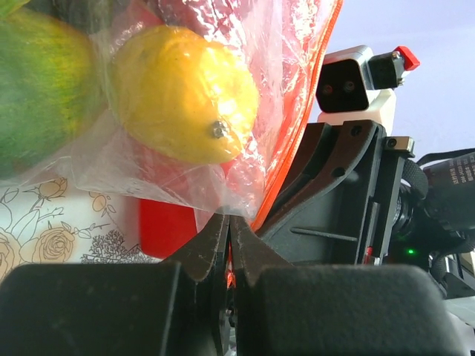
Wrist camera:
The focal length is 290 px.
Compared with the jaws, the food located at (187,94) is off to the left.
